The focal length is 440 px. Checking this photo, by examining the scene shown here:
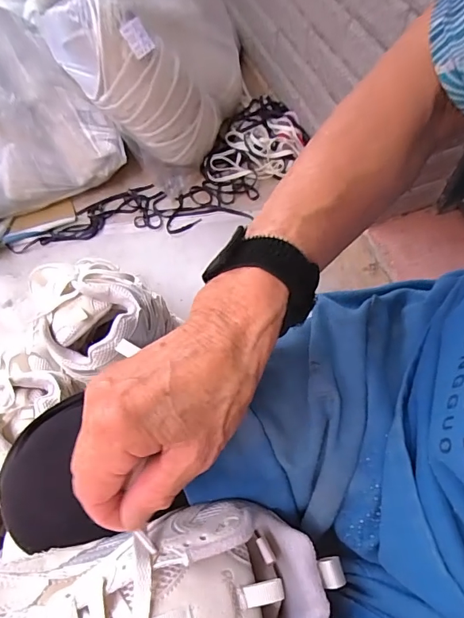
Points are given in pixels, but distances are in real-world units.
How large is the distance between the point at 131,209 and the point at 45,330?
21.50 inches

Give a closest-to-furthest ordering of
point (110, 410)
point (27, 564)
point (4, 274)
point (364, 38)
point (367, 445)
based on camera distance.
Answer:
1. point (110, 410)
2. point (27, 564)
3. point (367, 445)
4. point (364, 38)
5. point (4, 274)

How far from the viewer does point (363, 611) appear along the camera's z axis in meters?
0.26

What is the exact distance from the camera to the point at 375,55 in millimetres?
755

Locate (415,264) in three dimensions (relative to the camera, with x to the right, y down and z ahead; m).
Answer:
(0.350, -0.077, 0.876)

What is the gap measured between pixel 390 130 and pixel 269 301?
125 mm

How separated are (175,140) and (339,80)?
0.32m

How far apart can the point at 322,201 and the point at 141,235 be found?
2.420 ft

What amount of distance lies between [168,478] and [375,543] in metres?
0.16

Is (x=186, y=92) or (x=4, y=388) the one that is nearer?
(x=4, y=388)

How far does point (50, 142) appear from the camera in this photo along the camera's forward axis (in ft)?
3.04

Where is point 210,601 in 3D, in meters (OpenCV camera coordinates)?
(-0.011, 0.150, 0.203)

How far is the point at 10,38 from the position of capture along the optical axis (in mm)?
901

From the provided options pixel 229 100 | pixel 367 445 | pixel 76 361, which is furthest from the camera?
pixel 229 100

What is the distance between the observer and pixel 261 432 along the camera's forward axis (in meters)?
0.28

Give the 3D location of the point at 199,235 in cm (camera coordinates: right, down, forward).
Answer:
(-7.1, -14.3, 93.4)

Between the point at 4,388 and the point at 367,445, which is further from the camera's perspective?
the point at 4,388

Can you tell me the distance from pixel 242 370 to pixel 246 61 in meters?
1.26

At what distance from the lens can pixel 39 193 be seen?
3.076ft

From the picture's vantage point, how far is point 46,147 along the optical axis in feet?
3.04

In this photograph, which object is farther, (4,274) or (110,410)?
(4,274)

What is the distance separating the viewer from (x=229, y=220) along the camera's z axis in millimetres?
947

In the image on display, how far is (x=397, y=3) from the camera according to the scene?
26.52 inches
